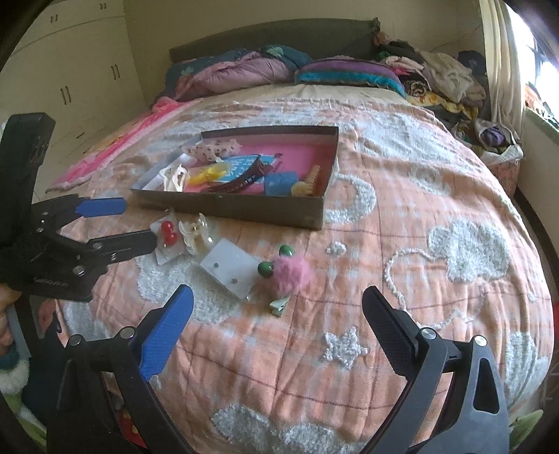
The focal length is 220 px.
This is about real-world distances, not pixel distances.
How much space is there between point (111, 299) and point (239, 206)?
200mm

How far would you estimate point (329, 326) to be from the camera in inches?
6.13

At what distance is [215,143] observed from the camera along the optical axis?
1.336ft

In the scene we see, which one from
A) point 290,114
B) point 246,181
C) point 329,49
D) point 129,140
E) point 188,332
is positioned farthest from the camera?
point 329,49

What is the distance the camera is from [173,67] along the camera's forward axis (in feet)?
3.59

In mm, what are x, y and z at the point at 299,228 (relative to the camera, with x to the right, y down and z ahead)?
(23, 0, 231)

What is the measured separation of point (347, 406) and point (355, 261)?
131mm

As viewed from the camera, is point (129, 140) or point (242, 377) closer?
point (242, 377)

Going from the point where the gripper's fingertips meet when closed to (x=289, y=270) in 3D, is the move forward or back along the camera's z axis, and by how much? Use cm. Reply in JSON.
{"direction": "forward", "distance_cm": 3.9}

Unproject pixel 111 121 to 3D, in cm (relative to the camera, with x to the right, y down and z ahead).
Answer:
(-199.3, -128.7, 173.1)

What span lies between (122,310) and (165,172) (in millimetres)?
219

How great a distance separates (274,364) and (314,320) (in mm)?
48

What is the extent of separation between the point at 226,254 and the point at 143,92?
313.8cm

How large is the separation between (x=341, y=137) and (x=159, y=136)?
1.988 feet

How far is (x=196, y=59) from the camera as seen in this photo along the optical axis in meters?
1.09

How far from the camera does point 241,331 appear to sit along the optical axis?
6.38 inches

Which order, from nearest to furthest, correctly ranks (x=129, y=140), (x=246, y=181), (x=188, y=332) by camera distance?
1. (x=188, y=332)
2. (x=246, y=181)
3. (x=129, y=140)

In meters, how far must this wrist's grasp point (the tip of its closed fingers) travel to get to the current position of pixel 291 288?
0.04

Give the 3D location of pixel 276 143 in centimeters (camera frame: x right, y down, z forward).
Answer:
(-0.2, -16.4, 39.1)

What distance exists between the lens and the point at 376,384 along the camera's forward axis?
117 millimetres

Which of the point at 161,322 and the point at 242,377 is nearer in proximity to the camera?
the point at 161,322

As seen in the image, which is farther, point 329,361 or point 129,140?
point 129,140

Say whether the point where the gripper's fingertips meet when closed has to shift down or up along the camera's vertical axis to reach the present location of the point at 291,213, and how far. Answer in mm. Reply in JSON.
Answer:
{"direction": "up", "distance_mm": 52}

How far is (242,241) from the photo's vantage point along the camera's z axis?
23.2cm

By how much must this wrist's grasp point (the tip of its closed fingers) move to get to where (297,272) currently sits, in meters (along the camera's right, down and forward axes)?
(0.014, -0.002, 0.039)

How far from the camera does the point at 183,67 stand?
41.56 inches

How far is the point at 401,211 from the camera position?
225mm
